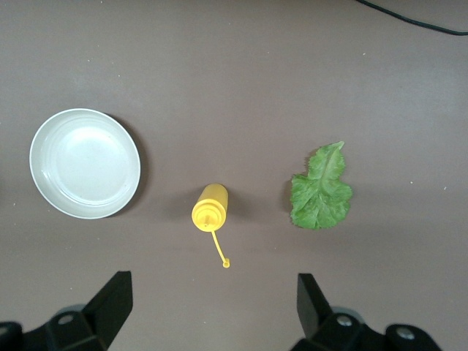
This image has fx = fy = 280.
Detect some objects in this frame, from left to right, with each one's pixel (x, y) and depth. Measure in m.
- white plate: [83, 162]; 0.522 m
- yellow squeeze bottle: [209, 213]; 0.382 m
- green lettuce leaf: [319, 199]; 0.521 m

